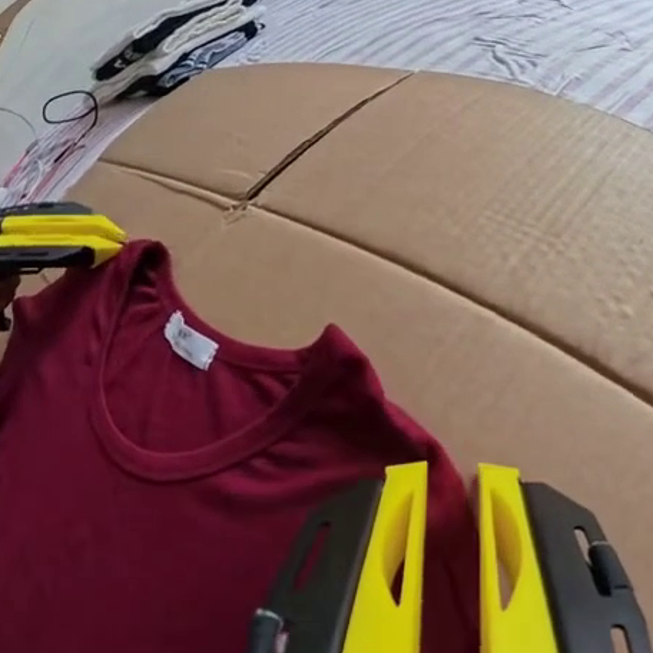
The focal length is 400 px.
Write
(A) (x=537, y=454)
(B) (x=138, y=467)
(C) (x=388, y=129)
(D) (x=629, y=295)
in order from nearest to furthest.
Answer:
(A) (x=537, y=454)
(D) (x=629, y=295)
(B) (x=138, y=467)
(C) (x=388, y=129)

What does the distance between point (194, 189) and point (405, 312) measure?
37.4 centimetres

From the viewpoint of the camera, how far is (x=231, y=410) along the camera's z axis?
0.31m

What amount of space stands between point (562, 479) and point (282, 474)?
18.6 cm

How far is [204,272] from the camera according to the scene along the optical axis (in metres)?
0.43

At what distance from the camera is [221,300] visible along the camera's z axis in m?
0.39

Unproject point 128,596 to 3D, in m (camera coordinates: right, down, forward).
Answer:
(-0.178, 0.193, 0.267)

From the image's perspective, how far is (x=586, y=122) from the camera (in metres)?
0.38

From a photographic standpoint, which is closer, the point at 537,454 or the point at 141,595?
the point at 537,454

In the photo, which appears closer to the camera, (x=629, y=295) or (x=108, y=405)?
(x=629, y=295)

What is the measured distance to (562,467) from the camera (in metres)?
0.20

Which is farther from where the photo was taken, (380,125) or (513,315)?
(380,125)

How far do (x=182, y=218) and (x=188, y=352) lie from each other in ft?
0.74

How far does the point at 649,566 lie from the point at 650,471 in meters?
0.06

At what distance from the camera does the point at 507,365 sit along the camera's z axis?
255 millimetres

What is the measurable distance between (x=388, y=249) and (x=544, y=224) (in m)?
0.13

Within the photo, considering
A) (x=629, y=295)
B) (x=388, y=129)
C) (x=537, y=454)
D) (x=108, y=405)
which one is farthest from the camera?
(x=388, y=129)

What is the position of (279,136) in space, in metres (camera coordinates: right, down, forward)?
(-0.071, -0.250, 0.533)

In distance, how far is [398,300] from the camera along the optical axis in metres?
0.32

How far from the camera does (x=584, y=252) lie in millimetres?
283

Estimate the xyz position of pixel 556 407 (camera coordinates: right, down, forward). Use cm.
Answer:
(14.6, 4.5, 22.7)

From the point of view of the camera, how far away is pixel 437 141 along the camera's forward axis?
0.42 metres

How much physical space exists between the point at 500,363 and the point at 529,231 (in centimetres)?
12.9
